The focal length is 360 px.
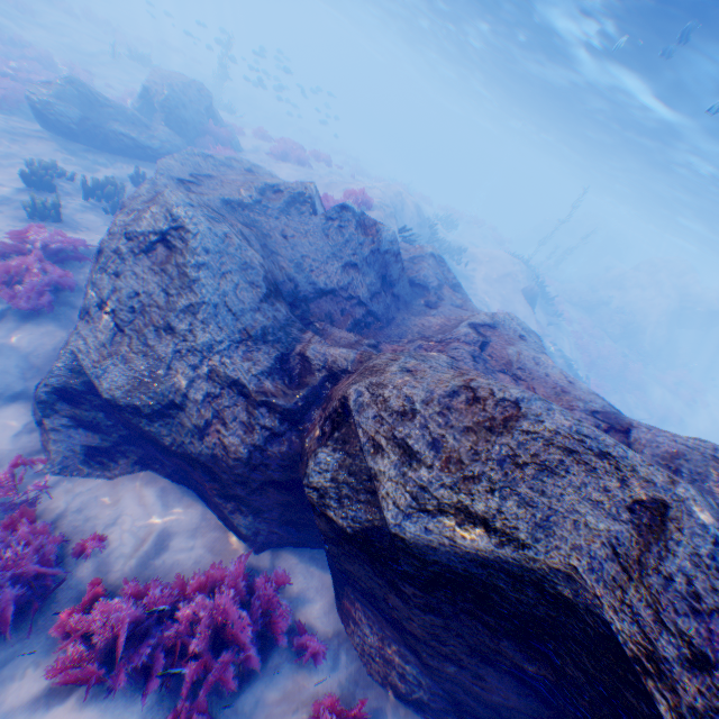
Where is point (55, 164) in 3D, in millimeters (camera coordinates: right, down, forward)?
(-9497, -6091, 11234)

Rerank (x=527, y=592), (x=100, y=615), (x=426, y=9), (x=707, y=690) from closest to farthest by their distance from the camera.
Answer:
(x=707, y=690) → (x=527, y=592) → (x=100, y=615) → (x=426, y=9)

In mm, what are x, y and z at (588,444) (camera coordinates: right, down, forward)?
(1625, 603, 2555)

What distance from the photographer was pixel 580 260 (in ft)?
163

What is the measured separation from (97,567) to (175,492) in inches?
51.3

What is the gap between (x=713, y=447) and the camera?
3.84 meters

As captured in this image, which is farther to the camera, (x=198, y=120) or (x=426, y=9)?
(x=426, y=9)

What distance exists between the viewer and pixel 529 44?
66.6ft

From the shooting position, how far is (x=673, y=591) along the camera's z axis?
194 centimetres

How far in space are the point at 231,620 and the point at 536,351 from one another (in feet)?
21.0

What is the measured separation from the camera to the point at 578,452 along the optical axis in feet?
8.32

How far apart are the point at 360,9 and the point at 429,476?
54549 millimetres

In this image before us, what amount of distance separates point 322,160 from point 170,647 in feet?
85.4

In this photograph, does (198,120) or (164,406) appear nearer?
(164,406)

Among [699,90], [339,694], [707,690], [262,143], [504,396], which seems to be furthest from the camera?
[262,143]

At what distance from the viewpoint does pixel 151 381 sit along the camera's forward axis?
513 cm

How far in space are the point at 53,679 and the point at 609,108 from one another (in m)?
31.2

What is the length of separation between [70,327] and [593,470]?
28.1 ft

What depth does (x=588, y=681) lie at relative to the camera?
2395 mm

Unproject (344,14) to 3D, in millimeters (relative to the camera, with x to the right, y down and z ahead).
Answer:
(-2065, -47026, 48938)

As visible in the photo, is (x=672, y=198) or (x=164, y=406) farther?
(x=672, y=198)

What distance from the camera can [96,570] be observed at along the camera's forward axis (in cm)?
442

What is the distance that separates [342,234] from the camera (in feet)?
26.9
